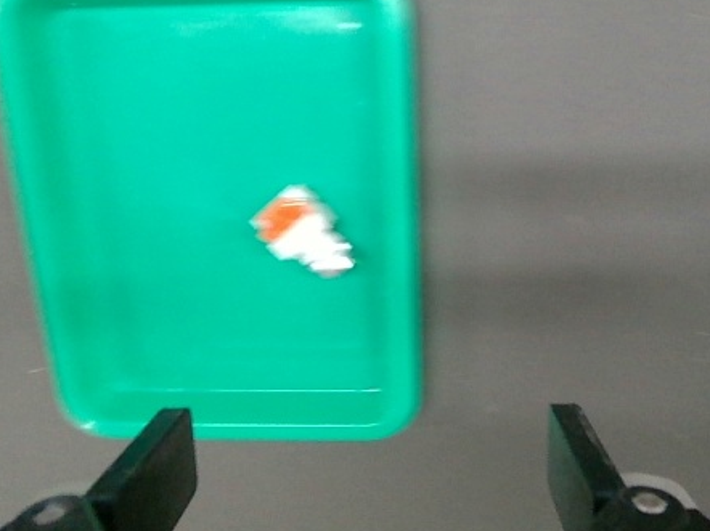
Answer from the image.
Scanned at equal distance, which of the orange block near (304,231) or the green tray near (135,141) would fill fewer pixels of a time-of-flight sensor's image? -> The orange block
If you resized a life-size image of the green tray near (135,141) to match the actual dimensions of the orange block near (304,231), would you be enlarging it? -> No
